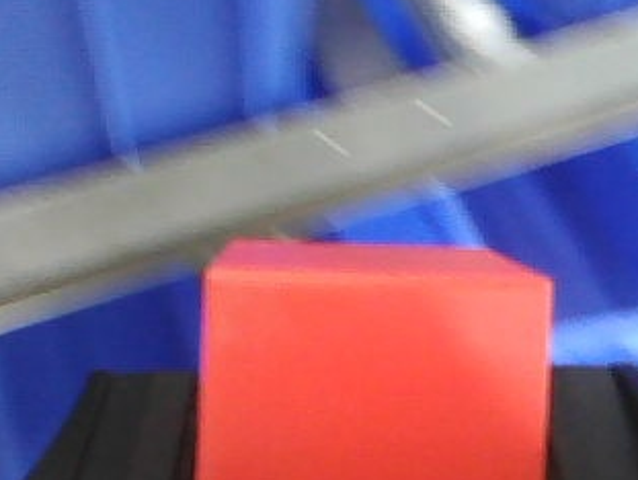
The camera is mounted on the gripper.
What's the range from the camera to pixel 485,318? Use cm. 10.2 centimeters
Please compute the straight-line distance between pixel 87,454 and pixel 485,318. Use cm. 4.1 centimeters
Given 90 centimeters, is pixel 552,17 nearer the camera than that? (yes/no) yes
